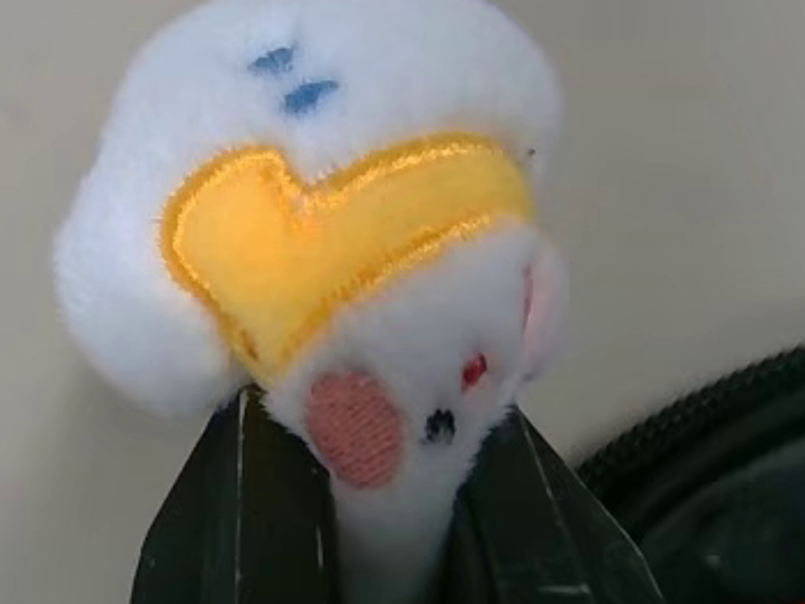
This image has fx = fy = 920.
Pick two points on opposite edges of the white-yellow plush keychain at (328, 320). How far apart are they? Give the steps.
Actual size ~ 4.4 cm
Opposite edges: (68, 216), (515, 396)
Size in pixels = sqrt((515 - 68)**2 + (396 - 216)**2) = 482 px
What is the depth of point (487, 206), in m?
0.073
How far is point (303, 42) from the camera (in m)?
0.080
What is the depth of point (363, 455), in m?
0.068
